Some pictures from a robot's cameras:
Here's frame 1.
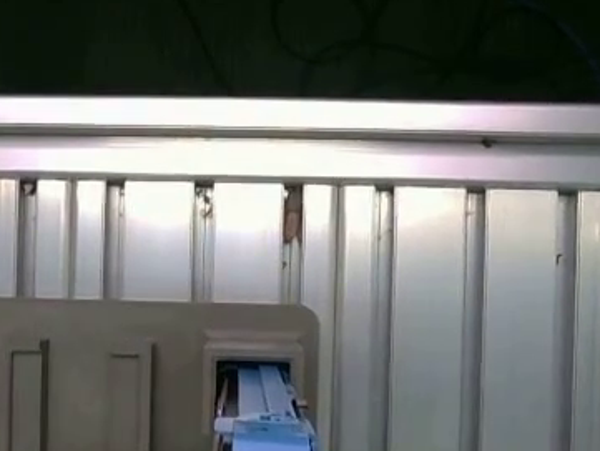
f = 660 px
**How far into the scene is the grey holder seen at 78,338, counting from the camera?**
approx. 27.7cm

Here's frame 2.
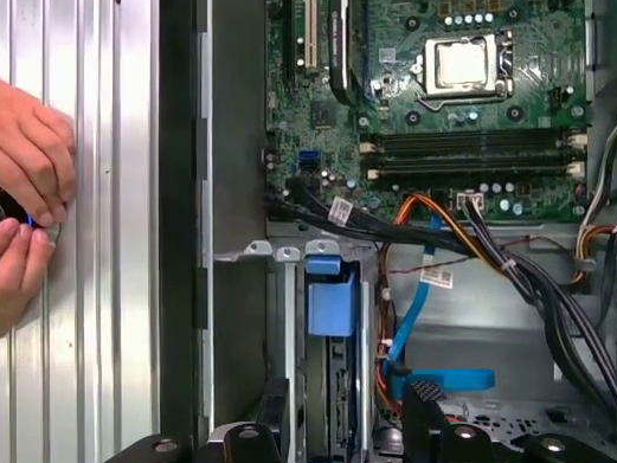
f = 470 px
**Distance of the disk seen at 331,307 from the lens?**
approx. 23.9cm

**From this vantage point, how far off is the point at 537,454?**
approx. 10.6cm

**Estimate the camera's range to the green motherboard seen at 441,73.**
approx. 35.5cm

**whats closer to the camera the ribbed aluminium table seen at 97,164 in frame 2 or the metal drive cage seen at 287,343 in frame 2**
the metal drive cage

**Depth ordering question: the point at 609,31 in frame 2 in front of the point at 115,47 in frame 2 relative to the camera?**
yes

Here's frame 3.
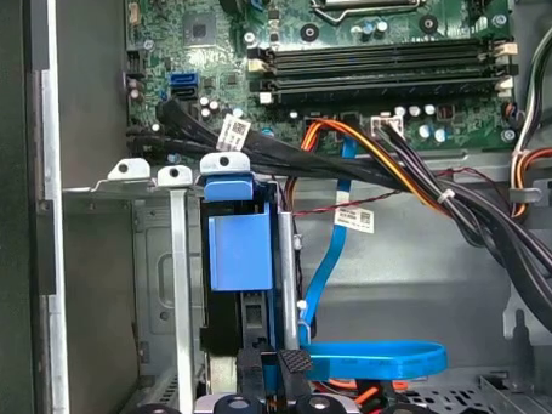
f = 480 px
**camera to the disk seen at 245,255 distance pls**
approx. 16.7cm

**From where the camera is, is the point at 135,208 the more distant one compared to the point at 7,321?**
yes

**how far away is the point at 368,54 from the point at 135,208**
approx. 18.1cm

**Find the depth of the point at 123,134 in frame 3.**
approx. 28.8cm

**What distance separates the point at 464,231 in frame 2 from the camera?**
approx. 30.5cm

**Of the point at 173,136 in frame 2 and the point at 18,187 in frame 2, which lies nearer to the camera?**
the point at 173,136 in frame 2

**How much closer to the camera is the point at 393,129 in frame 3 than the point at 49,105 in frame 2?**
19.4cm

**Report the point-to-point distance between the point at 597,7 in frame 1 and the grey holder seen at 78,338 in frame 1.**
approx. 116.8cm

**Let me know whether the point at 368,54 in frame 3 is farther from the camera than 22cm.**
yes

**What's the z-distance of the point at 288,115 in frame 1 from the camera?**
approx. 29.7cm

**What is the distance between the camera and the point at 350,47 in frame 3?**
approx. 30.2cm

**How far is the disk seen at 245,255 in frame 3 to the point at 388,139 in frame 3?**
approx. 13.7cm

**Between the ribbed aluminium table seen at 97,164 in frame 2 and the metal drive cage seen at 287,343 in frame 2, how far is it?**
approx. 31.0cm

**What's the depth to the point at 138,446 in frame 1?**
approx. 26.6cm

